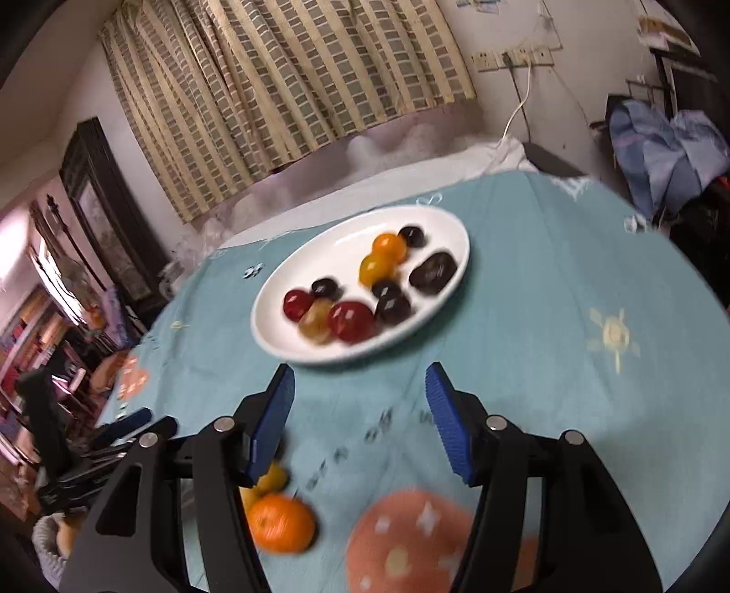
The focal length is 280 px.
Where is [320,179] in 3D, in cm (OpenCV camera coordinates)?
(-17.4, -49.6, 109.8)

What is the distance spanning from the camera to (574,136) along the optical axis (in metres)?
0.73

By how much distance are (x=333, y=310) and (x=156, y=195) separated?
1.61 m

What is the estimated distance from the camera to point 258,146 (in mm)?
859

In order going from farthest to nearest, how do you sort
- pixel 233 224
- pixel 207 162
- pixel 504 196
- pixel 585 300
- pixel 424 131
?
pixel 233 224 → pixel 207 162 → pixel 424 131 → pixel 504 196 → pixel 585 300

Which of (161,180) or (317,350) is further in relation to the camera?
(161,180)

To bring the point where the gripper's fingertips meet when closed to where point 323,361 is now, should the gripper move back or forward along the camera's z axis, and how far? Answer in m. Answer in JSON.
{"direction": "forward", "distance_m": 0.083}

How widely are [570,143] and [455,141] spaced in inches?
19.95

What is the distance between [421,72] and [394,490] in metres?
0.99

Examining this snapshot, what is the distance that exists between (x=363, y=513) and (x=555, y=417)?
0.417 ft

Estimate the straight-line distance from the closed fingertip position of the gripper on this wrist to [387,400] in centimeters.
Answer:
7.9

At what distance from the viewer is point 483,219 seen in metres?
0.29

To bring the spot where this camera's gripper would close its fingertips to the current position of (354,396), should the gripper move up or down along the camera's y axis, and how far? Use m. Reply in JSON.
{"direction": "down", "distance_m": 0.041}

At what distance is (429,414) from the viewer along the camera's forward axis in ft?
0.57

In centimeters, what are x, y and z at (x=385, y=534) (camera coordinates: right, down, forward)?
(1.4, 13.6, 11.8)

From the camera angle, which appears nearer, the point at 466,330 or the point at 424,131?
the point at 466,330

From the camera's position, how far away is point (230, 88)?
0.72 meters

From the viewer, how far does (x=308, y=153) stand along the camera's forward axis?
88.4cm

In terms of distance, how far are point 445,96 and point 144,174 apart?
61.00 inches

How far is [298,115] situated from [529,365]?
39.49 inches

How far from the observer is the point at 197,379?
1.043ft

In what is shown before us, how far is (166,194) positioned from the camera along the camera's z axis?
1.10 metres

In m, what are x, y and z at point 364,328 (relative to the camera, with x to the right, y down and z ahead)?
(0.002, 0.025, 0.225)

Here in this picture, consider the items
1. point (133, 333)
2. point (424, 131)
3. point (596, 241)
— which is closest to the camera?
point (596, 241)

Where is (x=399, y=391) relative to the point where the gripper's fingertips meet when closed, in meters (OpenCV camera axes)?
(0.027, 0.032, 0.068)

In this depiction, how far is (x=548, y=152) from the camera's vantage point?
41.3cm

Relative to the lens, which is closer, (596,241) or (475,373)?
(475,373)
